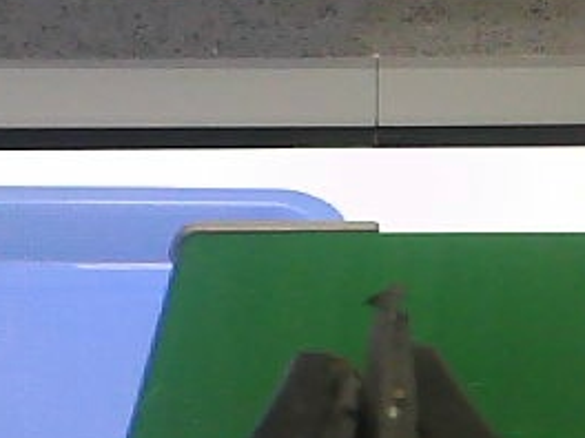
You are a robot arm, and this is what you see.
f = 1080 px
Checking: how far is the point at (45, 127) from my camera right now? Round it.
It's about 60 cm away.
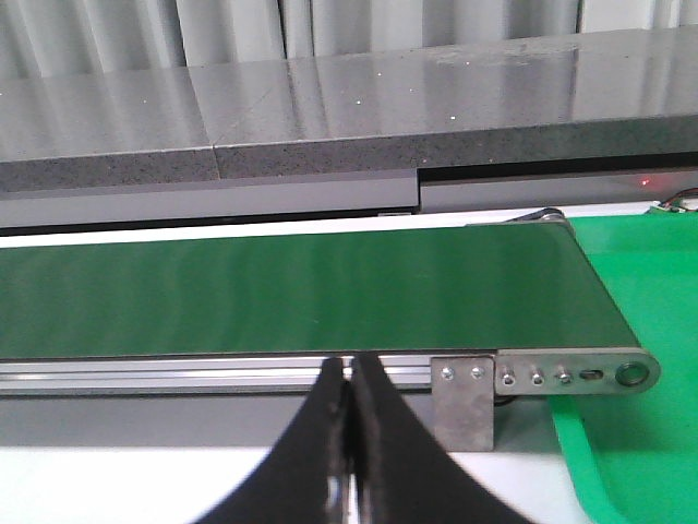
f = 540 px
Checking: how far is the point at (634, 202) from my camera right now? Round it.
It's about 59 cm away.
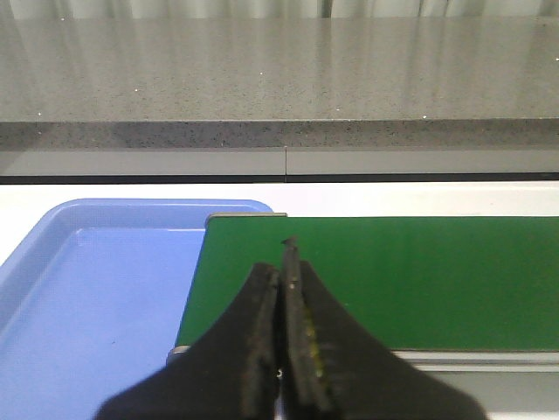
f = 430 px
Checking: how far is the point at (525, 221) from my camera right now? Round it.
It's about 40 cm away.
